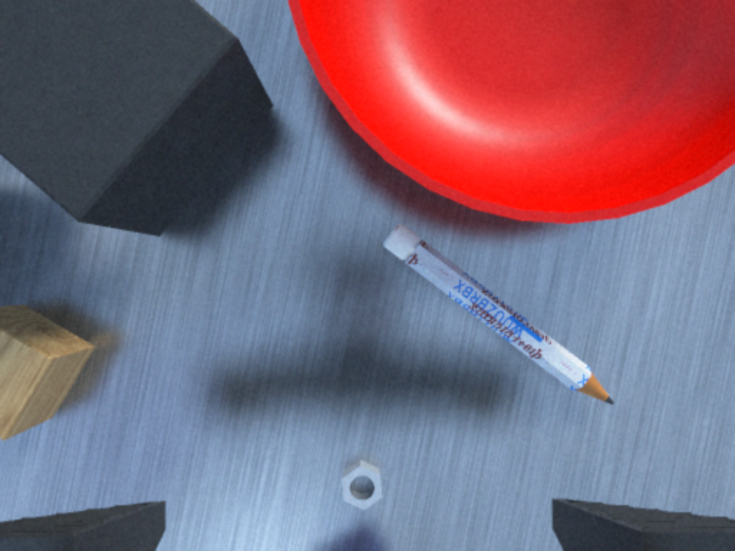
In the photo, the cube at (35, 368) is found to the left of the gripper.
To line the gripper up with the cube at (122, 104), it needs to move six centimetres left.
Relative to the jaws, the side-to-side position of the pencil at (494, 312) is four centimetres right.
